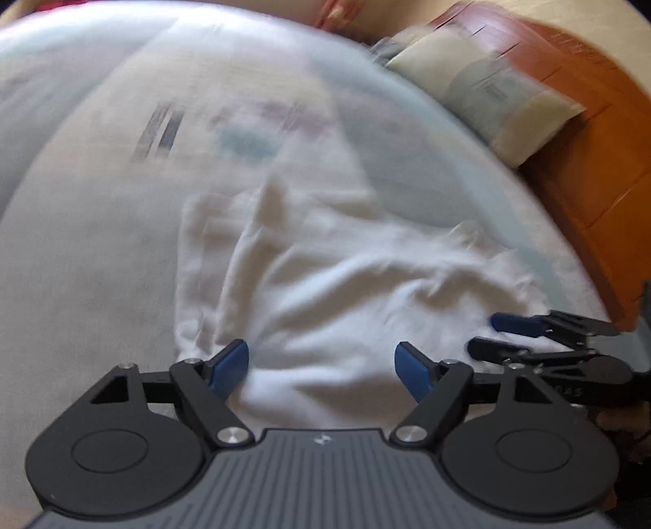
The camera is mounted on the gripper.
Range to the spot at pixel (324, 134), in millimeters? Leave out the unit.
366

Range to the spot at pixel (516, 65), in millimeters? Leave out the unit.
800

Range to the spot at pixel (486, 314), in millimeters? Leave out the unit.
272

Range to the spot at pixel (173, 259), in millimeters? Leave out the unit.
180

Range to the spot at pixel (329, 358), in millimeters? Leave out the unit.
174

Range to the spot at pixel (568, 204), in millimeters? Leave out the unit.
669

